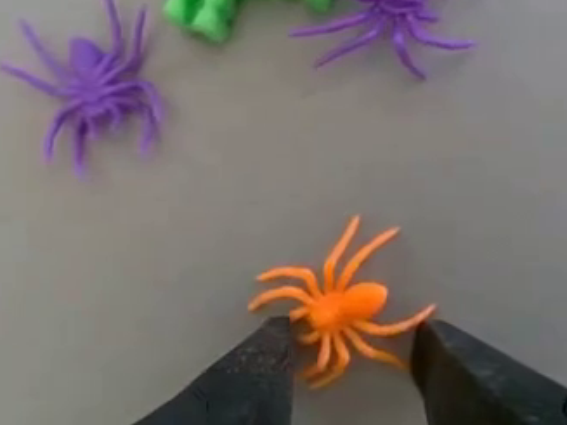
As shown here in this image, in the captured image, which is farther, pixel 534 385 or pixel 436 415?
pixel 436 415

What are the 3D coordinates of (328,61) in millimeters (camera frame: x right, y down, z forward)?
(9, -29, 110)

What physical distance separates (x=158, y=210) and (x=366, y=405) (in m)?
0.058

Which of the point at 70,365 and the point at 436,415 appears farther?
the point at 70,365

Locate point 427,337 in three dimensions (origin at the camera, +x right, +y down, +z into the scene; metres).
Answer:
(0.026, 0.022, 0.099)

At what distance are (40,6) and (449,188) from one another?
90mm

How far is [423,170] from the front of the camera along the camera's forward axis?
10.9 centimetres

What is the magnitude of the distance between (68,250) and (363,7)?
0.078m

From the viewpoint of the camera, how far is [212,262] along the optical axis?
0.116 meters

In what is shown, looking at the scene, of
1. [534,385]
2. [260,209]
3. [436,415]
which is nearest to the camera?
[534,385]

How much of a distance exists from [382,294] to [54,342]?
71mm

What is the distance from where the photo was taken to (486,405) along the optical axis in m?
0.072

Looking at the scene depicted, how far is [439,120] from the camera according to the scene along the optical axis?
0.355 feet

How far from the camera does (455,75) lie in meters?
0.108

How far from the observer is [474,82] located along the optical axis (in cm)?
10.7

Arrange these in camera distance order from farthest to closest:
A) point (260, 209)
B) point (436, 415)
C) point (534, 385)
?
point (260, 209) → point (436, 415) → point (534, 385)

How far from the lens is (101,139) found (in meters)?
0.117

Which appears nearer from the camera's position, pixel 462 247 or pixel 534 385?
pixel 534 385

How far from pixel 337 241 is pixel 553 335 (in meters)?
0.046

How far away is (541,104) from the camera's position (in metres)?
0.106

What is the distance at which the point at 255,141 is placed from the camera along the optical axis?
0.372 feet

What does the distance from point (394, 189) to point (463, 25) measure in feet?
0.109

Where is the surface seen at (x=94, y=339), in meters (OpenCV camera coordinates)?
(-0.041, 0.027, 0.120)
